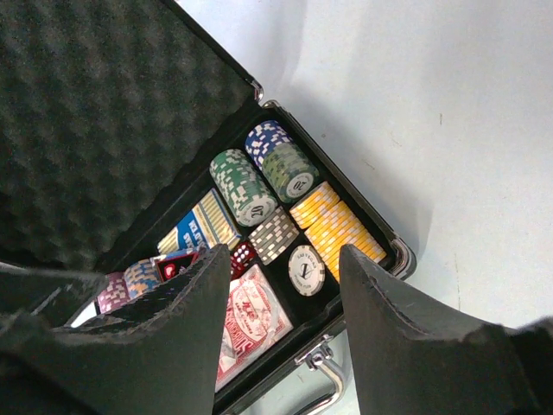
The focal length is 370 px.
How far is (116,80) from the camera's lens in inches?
12.34

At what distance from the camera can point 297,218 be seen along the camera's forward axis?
29.7 centimetres

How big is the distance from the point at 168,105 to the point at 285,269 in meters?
0.182

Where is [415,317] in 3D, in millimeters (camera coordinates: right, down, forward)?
(29, 23, 76)

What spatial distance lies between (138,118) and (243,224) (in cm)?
13.5

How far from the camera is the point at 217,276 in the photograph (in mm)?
123

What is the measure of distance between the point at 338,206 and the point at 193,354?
20.1 centimetres

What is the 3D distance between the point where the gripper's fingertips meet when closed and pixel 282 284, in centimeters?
16.8

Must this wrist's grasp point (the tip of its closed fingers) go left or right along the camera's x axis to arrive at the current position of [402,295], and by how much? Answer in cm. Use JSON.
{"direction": "right", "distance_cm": 2.8}

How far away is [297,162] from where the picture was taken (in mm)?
305

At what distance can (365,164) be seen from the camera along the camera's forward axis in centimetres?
31.8

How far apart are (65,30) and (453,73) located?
304 mm

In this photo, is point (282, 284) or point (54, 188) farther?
point (54, 188)

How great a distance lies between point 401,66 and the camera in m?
0.328

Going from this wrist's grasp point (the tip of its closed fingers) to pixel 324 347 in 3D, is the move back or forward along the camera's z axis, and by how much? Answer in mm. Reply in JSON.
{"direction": "forward", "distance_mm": 108}

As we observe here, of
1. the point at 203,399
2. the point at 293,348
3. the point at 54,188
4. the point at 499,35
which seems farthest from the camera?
the point at 54,188

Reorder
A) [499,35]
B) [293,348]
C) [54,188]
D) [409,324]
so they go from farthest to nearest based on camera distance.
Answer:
[54,188] → [499,35] → [293,348] → [409,324]

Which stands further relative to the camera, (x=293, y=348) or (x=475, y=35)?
(x=475, y=35)

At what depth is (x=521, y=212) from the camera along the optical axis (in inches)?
9.53

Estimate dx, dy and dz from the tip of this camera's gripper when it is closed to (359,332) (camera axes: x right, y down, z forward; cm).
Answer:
(2.1, 1.8, -4.2)

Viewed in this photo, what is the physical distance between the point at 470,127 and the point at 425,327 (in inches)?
9.98

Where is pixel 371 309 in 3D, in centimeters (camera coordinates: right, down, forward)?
(2.3, 2.5, 9.1)

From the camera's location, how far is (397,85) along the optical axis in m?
0.324

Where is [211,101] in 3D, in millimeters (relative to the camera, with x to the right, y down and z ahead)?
(-62, -100, 352)

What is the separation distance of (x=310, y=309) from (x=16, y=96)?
0.285 meters

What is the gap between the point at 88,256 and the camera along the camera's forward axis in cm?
41.3
